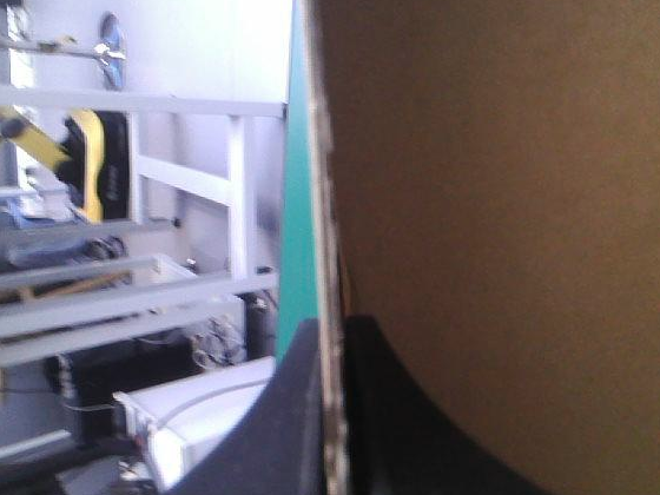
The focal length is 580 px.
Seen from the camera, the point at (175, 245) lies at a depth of 2743 mm.
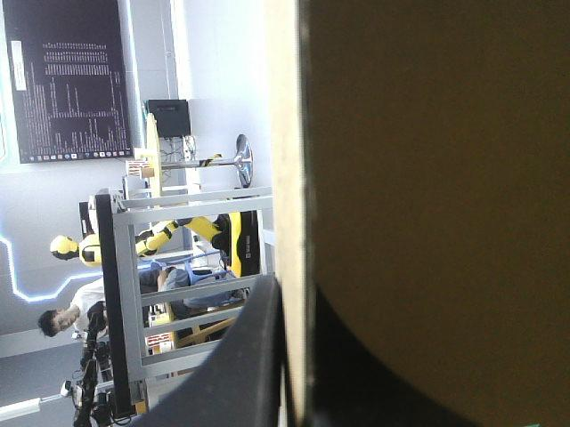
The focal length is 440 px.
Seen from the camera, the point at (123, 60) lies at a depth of 5312 mm.
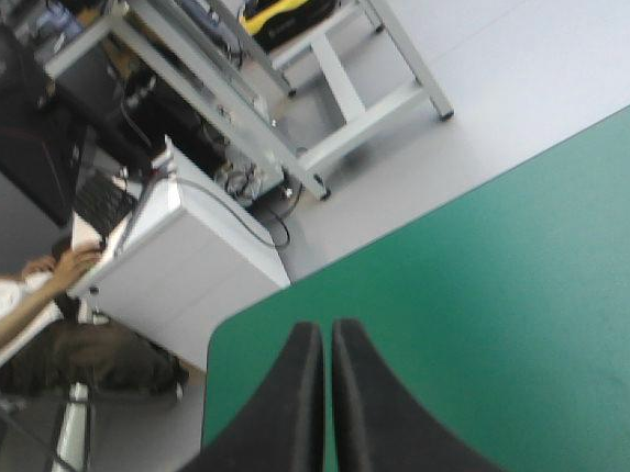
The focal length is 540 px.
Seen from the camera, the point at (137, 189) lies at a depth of 1529 mm.
